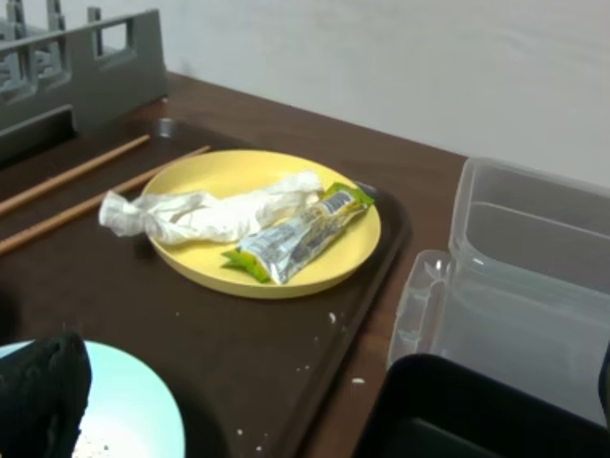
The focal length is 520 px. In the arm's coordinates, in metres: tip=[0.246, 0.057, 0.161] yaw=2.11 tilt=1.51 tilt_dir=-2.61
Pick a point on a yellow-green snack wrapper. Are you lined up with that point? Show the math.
Yellow-green snack wrapper: pixel (276, 252)
Spot straight below the gripper: below the image
Error right in the image ≈ -0.028 m
Error up in the image ≈ 0.232 m
Image right, in the arm's axes = (cos(yaw), sin(yaw)) = (cos(2.11), sin(2.11)) = (-0.513, 0.858)
Image up, in the arm's axes = (-sin(yaw), cos(yaw)) = (-0.858, -0.513)
Move = error right · image right + error up · image up = -0.028 · (-0.513, 0.858) + 0.232 · (-0.858, -0.513) = (-0.185, -0.143) m
Target = tip + move = (0.246, 0.057) + (-0.185, -0.143) = (0.061, -0.086) m
Length of the move = √((-0.185)² + (-0.143)²) = 0.234 m
Lined up (within 0.02 m)? 0.234 ≥ 0.02, so no
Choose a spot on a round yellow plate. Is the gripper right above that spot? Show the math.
Round yellow plate: pixel (226, 173)
Spot straight below the gripper: below the image
Error right in the image ≈ -0.085 m
Error up in the image ≈ 0.346 m
Image right, in the arm's axes = (cos(yaw), sin(yaw)) = (cos(2.11), sin(2.11)) = (-0.513, 0.858)
Image up, in the arm's axes = (-sin(yaw), cos(yaw)) = (-0.858, -0.513)
Move = error right · image right + error up · image up = -0.085 · (-0.513, 0.858) + 0.346 · (-0.858, -0.513) = (-0.253, -0.250) m
Target = tip + move = (0.246, 0.057) + (-0.253, -0.250) = (-0.007, -0.193) m
Length of the move = √((-0.253)² + (-0.250)²) = 0.356 m
Lined up (within 0.02 m)? 0.356 ≥ 0.02, so no
